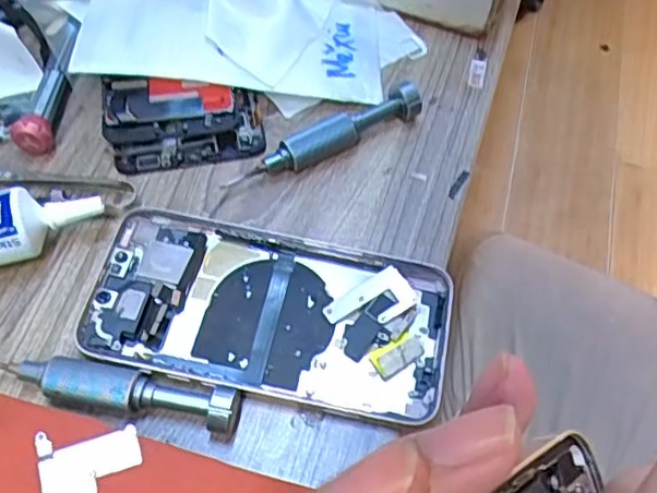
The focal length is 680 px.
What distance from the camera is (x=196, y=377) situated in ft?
0.87

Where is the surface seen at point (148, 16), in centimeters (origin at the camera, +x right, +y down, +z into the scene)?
(-9.4, -12.0, 35.8)

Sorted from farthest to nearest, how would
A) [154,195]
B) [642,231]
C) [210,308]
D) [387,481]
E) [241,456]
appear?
[642,231], [154,195], [210,308], [241,456], [387,481]

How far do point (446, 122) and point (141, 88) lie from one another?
0.507 ft

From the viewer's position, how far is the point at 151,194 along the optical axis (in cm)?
32.0

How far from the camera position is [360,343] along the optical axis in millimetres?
283

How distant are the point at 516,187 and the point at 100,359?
1109 millimetres

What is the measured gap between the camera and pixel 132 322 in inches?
10.82

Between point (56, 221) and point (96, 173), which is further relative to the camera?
point (96, 173)

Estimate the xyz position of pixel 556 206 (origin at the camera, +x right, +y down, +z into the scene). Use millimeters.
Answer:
(435, -76, 1307)

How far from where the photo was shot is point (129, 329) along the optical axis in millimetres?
273

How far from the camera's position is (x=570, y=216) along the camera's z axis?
1315 millimetres

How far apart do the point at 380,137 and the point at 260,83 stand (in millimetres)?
66

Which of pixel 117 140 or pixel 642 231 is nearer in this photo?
pixel 117 140

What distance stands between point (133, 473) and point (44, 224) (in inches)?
4.86

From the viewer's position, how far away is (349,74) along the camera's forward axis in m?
0.35

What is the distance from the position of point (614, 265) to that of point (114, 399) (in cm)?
120.0

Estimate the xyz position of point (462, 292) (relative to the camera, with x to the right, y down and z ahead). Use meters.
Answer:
(0.101, 0.035, 0.516)

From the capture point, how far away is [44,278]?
0.965 feet

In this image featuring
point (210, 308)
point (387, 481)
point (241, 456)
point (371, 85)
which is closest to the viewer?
point (387, 481)

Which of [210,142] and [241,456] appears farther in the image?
[210,142]

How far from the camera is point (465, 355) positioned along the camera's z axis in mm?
499

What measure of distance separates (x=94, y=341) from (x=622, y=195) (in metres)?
1.15
